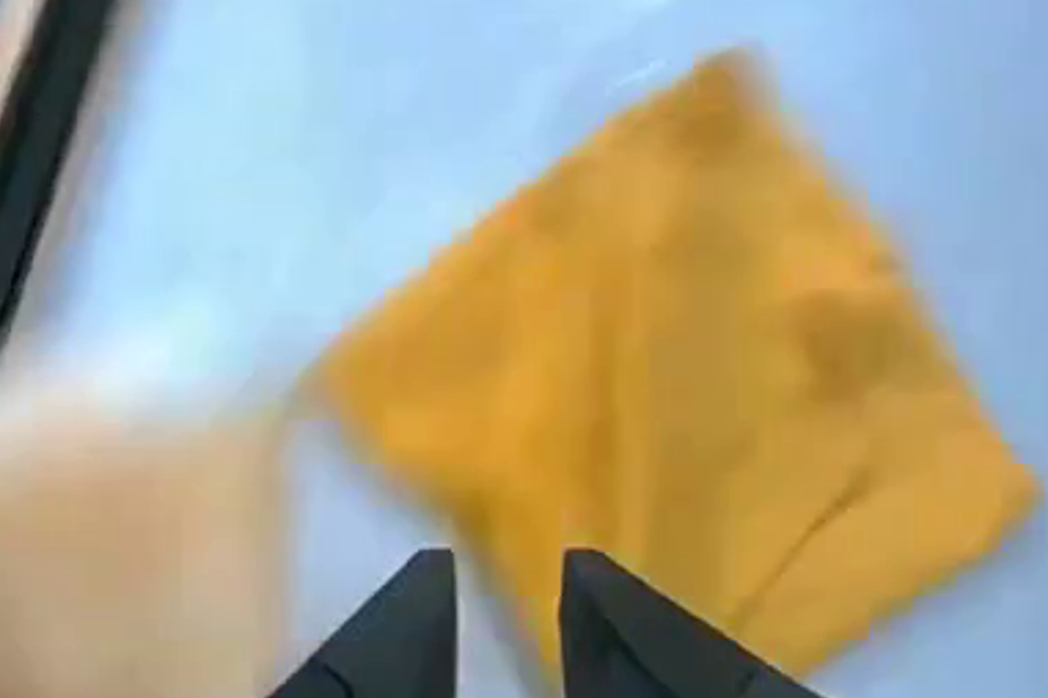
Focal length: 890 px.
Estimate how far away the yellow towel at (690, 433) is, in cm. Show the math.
Actual size ≈ 20.5 cm
Opposite edges: (512, 201), (850, 641)
Size in pixels = √((850 - 512)² + (641 - 201)²) = 555 px
Depth = focal length × actual size / size in pixels = 890 × 20.5 / 555 = 32.9 cm
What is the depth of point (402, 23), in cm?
36.0
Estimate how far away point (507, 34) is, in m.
0.363
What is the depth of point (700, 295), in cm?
32.3
